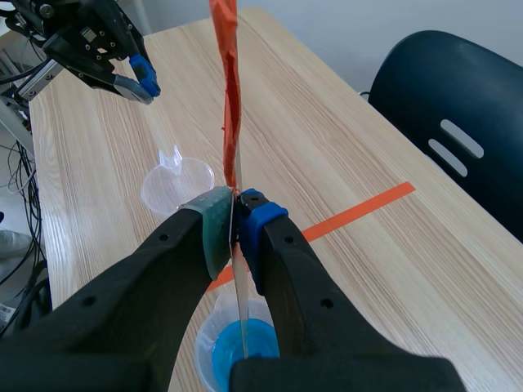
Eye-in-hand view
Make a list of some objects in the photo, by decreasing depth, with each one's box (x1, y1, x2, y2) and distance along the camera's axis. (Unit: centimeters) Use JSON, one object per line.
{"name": "dark blue plastic chair", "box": [369, 31, 523, 242], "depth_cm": 61.6}
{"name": "orange tape strip", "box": [208, 182, 415, 292], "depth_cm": 46.5}
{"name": "clear plastic cup", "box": [141, 145, 214, 220], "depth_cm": 45.5}
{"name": "clear plastic cup", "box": [194, 294, 279, 392], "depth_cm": 35.3}

